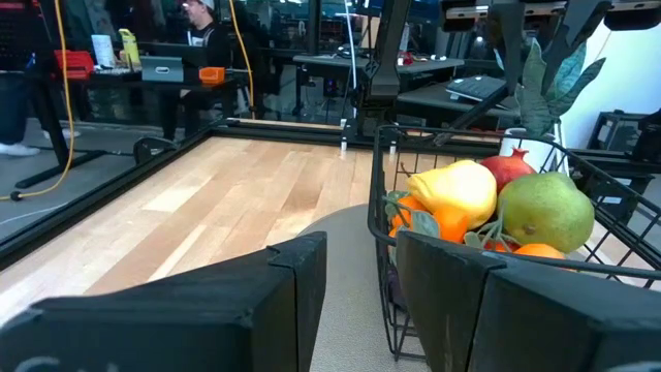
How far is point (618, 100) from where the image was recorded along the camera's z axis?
292.7cm

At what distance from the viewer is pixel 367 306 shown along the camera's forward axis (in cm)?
32.9

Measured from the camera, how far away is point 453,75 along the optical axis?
139.2 cm

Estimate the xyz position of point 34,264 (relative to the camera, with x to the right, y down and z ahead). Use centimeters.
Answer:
(-31.9, 7.9, 35.3)

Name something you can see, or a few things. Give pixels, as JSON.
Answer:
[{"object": "basket", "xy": [388, 295]}]

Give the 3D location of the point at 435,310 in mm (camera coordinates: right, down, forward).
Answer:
(23, 28, 77)

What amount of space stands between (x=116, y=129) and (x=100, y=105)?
0.251 metres

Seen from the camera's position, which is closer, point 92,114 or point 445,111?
point 445,111

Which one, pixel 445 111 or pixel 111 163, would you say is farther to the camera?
pixel 111 163

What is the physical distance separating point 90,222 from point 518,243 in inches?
19.89

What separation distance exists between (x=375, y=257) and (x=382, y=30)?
17.44 inches

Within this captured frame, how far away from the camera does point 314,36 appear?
4.140 feet

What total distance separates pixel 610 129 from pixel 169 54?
3680 millimetres

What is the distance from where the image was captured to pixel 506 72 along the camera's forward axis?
32.6 centimetres

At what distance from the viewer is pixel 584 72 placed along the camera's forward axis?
567mm

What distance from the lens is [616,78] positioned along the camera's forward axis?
285.1 centimetres

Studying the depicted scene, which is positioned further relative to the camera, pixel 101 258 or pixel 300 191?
pixel 300 191

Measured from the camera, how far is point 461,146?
790 millimetres
